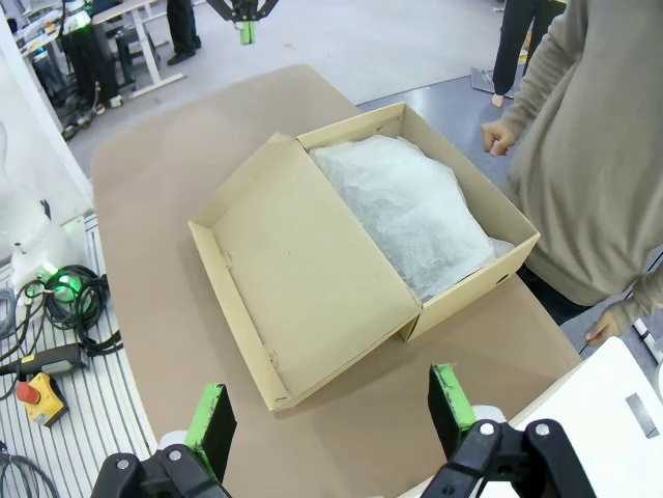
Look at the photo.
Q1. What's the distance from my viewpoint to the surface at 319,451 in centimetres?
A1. 43

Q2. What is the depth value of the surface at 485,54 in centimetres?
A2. 222

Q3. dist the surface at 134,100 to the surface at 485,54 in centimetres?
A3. 254

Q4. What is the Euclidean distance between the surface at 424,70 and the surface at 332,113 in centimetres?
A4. 178

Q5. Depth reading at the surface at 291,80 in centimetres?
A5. 84

